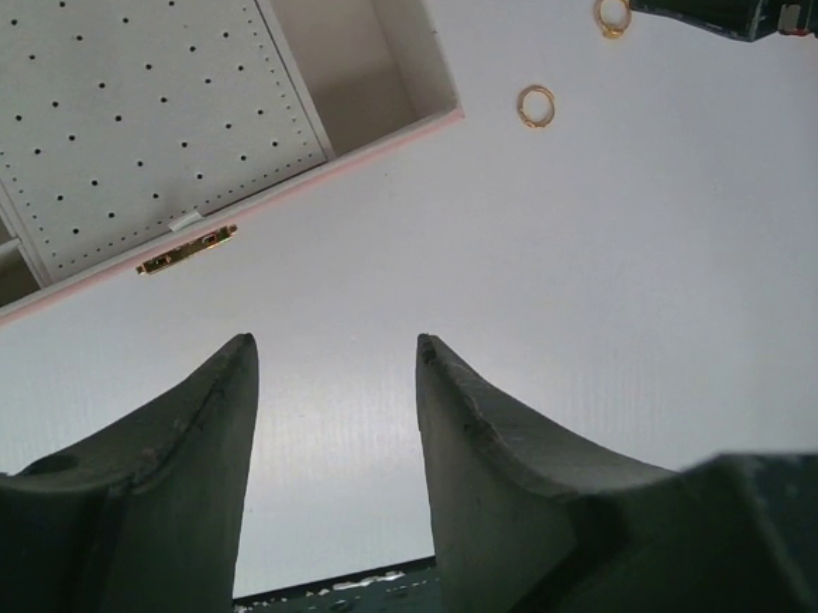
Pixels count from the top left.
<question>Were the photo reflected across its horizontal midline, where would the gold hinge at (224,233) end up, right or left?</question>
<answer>left</answer>
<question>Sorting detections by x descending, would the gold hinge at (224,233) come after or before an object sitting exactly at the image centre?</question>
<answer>after</answer>
